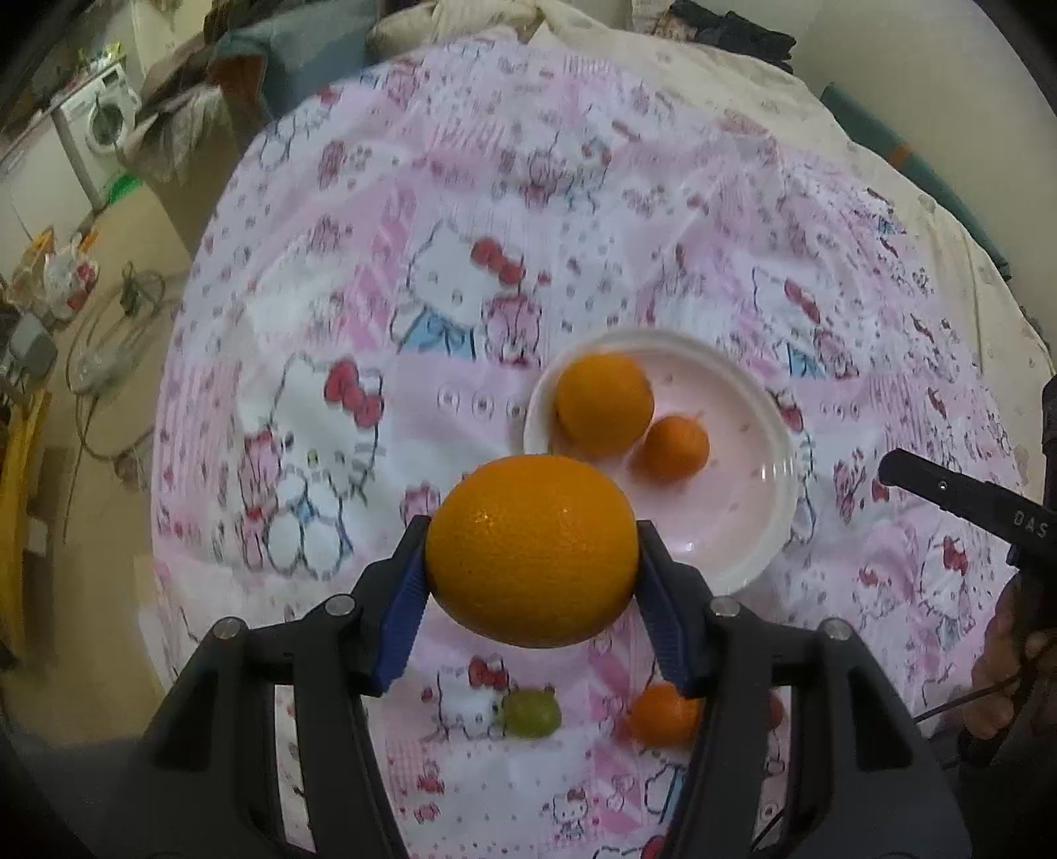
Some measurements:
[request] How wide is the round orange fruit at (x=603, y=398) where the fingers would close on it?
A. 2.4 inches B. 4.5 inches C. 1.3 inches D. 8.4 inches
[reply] A.
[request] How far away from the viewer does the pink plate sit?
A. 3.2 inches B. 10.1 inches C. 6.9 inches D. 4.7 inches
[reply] B.
